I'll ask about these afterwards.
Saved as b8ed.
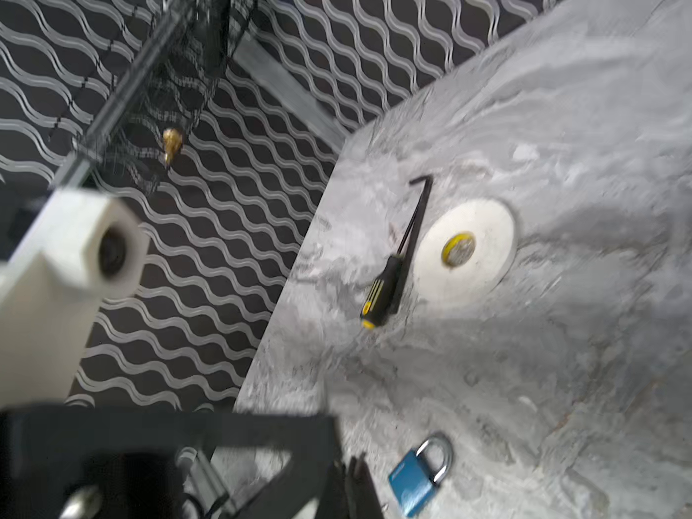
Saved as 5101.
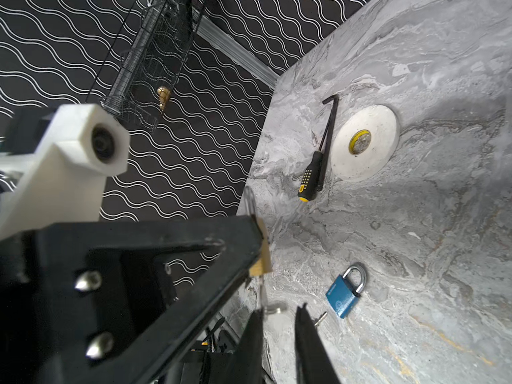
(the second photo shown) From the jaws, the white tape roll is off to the right as seen in the photo.
